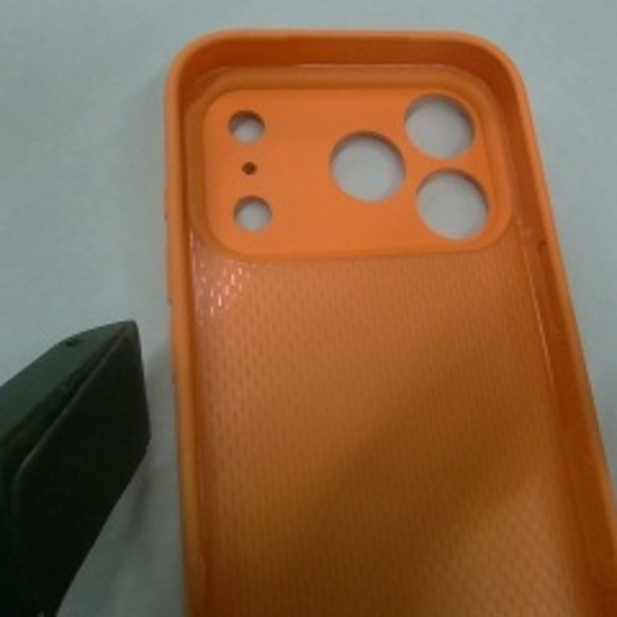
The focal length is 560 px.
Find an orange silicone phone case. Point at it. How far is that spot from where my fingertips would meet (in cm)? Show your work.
Where the fingertips would meet: pixel (387, 345), depth ≈ 11.4 cm
Orange silicone phone case: pixel (379, 386), depth ≈ 11.2 cm
Ahead = object depth − fingertip depth = 11.2 − 11.4 = -0.2 cm
Right of the fingertips ≈ -0.2 cm
Down from the fingertips ≈ 0.8 cm
Straight-line distance = √(ahead² + right² + down²) = √((-0.2)² + (-0.2)² + 0.8²) = 0.8 cm
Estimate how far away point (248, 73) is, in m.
0.123
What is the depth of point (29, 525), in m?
0.059
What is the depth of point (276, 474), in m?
0.104
